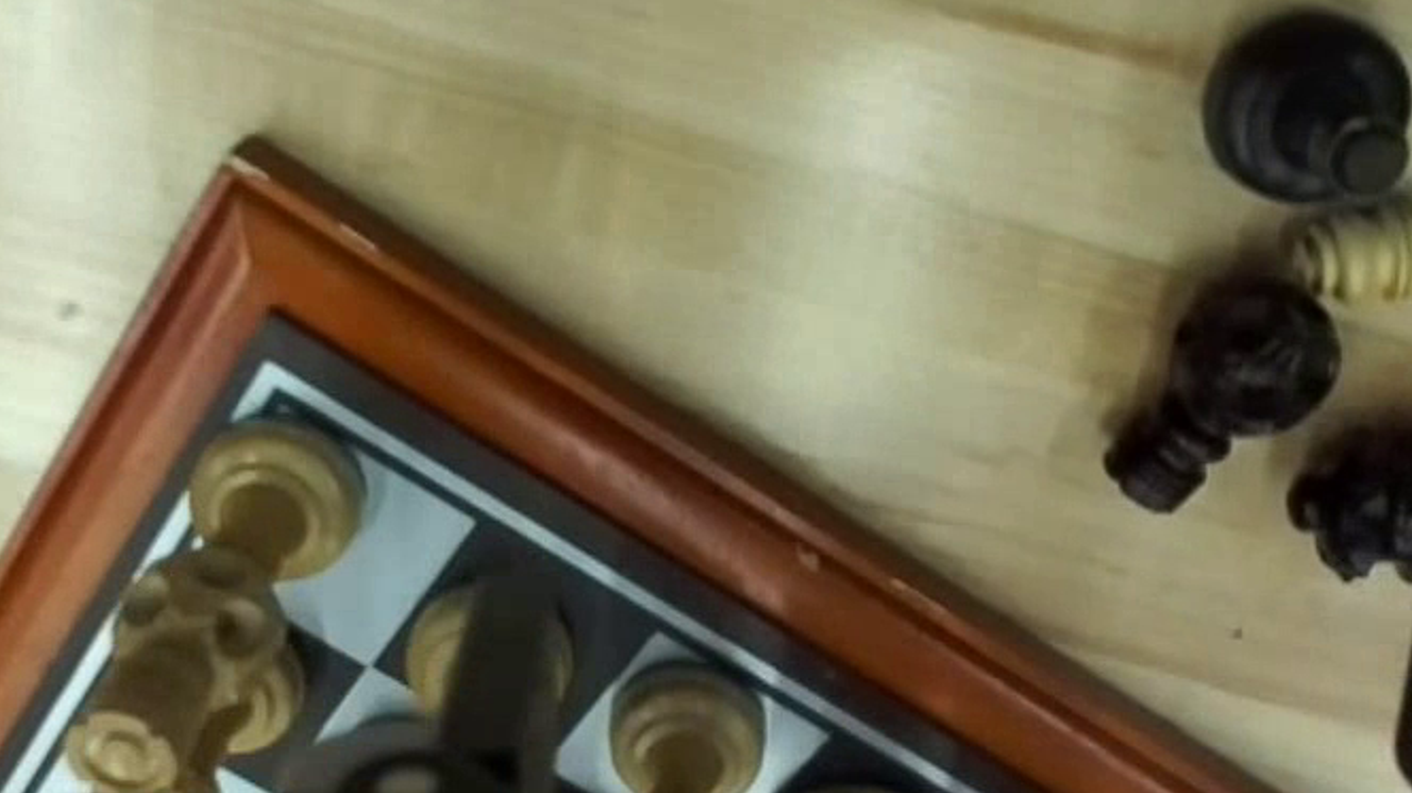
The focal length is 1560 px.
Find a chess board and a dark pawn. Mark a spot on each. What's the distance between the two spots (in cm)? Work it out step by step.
Chess board: at (254, 224), depth ≈ 26.7 cm
Dark pawn: at (1313, 109), depth ≈ 24.5 cm
Gap across the image ≈ 17.3 cm
Depth gap = 26.7 - 24.5 = 2.2 cm
Straight-line distance = √(gap across the image² + depth gap²) = √(17.3² + 2.2²) = 17.4 cm
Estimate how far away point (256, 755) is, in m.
0.309
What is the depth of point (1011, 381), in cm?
28.7
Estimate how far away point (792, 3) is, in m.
0.260
